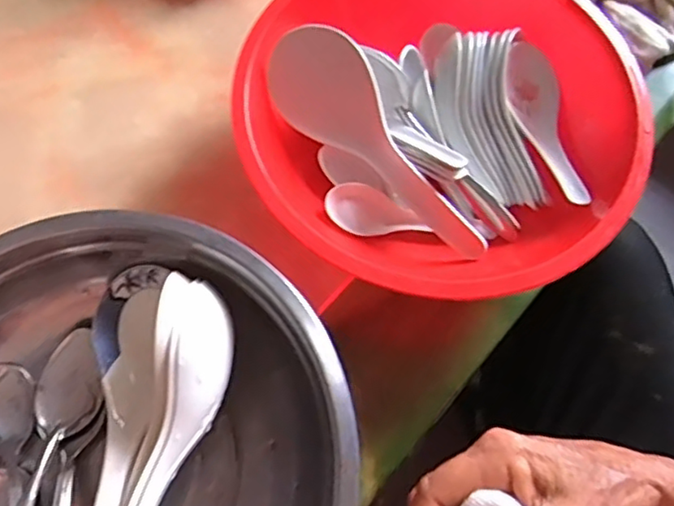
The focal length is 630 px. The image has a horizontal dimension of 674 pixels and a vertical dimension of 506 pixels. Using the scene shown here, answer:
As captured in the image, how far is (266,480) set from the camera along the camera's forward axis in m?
0.371

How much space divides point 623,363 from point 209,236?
315mm

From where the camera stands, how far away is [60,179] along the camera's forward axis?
435mm

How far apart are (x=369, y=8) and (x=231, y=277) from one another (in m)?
0.234

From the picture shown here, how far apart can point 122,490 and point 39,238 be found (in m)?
0.142

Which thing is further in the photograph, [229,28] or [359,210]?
[229,28]

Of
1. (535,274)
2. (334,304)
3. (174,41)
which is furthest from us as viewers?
(174,41)

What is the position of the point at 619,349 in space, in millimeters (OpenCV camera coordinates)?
(204, 68, 464)

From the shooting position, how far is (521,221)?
408mm

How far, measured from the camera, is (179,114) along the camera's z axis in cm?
45.7

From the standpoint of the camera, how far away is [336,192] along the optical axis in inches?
16.12

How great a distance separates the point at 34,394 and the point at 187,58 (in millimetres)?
259

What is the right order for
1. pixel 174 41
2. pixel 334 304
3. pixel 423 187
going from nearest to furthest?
pixel 423 187 < pixel 334 304 < pixel 174 41

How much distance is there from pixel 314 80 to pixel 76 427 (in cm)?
25.3

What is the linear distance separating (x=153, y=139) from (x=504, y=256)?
0.259m

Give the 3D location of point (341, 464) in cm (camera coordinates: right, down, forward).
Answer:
(0.2, 10.2, 31.9)

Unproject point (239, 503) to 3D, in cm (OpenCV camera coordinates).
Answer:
(-5.5, 14.0, 37.0)

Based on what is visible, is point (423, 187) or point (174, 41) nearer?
point (423, 187)

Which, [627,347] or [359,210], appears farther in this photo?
[627,347]

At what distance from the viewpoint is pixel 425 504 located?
0.311 m

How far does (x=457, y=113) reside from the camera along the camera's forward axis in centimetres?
41.5

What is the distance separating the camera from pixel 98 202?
43.1 cm

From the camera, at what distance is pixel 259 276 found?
348 mm
